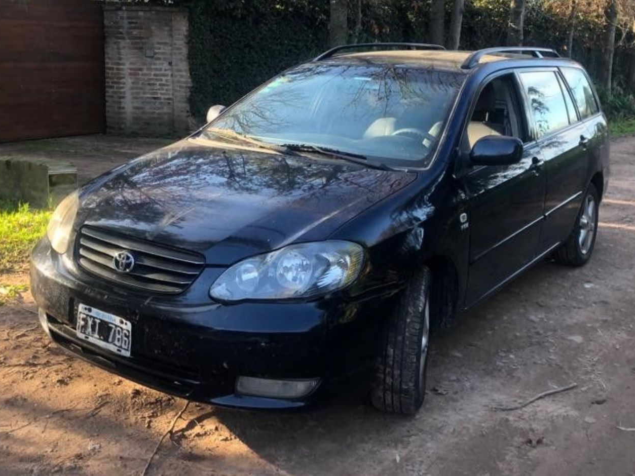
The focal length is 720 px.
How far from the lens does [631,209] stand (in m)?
8.78

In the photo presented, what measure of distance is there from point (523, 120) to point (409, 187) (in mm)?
1712

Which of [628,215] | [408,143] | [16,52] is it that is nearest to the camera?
[408,143]

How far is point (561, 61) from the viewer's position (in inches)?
235

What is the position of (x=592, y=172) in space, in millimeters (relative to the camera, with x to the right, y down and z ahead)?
(2337, -558, 6102)

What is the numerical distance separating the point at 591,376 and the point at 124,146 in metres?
9.43

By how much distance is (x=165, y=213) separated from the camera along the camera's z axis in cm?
329

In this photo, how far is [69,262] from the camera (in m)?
3.38

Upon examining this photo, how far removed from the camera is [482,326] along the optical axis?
4.88 metres

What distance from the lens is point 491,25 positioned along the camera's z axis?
1903 centimetres

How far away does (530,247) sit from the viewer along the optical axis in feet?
16.1

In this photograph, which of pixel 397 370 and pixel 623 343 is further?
pixel 623 343

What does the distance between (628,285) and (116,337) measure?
440 cm

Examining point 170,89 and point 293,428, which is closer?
point 293,428

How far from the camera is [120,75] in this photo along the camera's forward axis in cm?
1287

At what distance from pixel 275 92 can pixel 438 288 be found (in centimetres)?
183

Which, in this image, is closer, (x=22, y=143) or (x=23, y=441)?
(x=23, y=441)

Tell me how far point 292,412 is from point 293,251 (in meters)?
0.69

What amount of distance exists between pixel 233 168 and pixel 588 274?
3.67 m

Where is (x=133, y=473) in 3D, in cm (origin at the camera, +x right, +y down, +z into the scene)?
(-78, 100, 304)

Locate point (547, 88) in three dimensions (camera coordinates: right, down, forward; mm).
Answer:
(1730, -1125, 5407)

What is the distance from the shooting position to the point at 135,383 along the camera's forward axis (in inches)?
141

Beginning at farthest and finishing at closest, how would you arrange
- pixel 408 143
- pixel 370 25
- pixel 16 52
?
pixel 370 25 > pixel 16 52 > pixel 408 143
